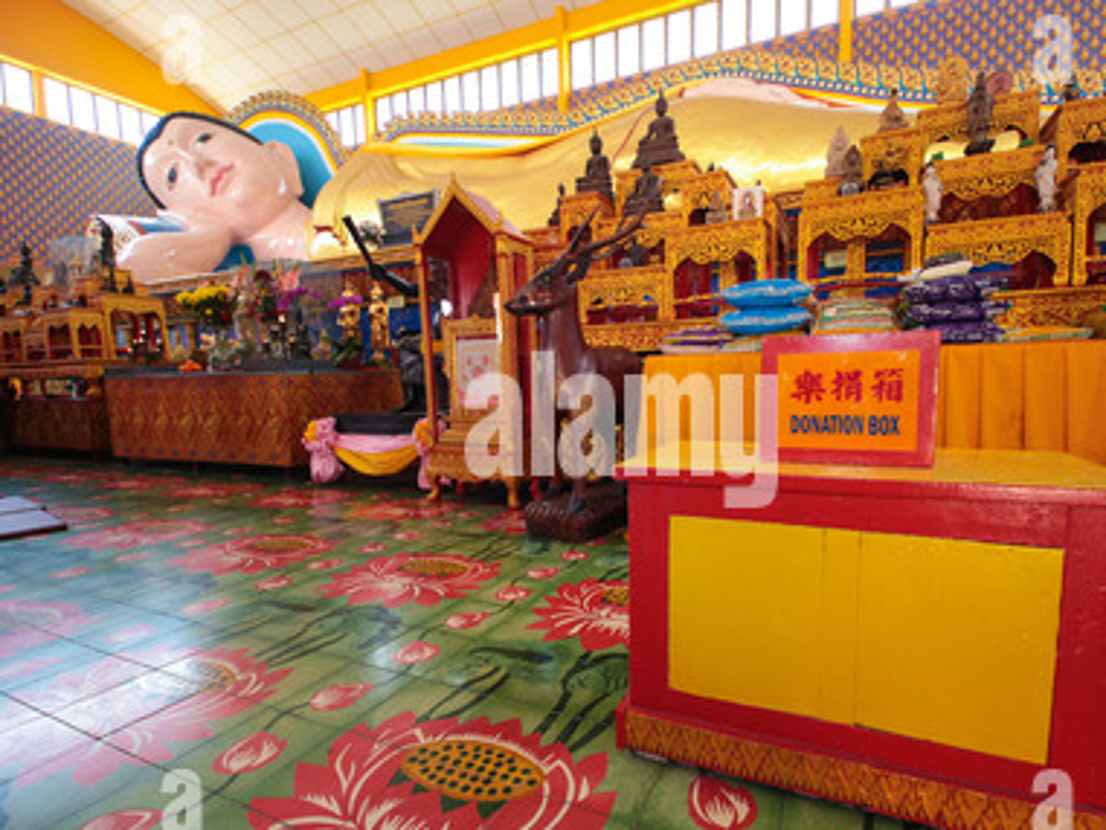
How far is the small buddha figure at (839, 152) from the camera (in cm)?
361.4
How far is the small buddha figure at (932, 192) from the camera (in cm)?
320.6
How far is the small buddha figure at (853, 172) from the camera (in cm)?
349.7
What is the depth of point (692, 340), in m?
2.277
